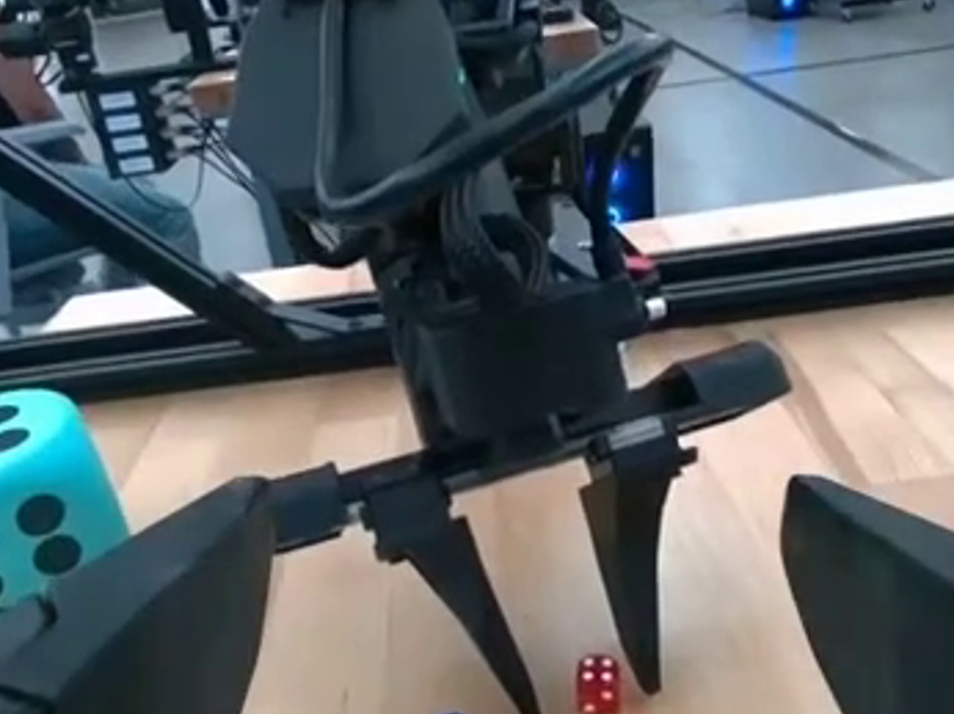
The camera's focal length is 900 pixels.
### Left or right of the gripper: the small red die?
Right, as far as I can tell.

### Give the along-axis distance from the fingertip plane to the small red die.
I'd say 14.0 cm.

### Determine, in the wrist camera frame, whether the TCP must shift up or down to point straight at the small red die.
Shift down, then it points at the small red die.

